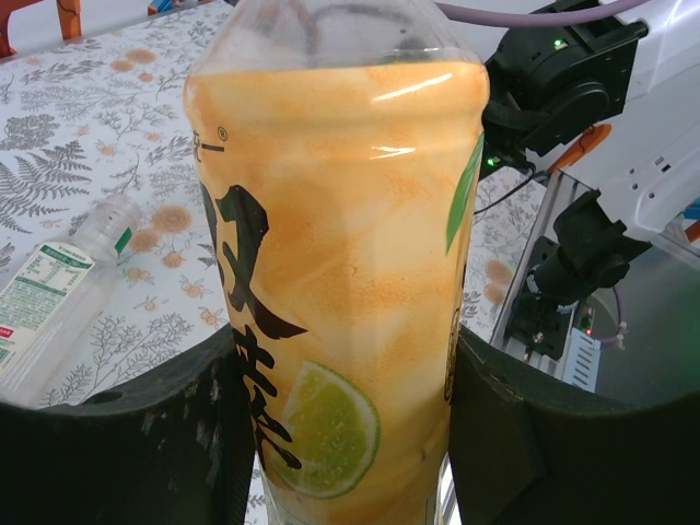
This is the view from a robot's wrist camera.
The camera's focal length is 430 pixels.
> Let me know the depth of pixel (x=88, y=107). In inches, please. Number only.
21.4
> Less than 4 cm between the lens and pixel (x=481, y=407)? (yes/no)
No
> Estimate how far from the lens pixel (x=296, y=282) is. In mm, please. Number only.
80
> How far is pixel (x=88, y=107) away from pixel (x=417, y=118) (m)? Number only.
0.611
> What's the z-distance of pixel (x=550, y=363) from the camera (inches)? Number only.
19.6
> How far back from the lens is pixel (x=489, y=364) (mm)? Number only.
96
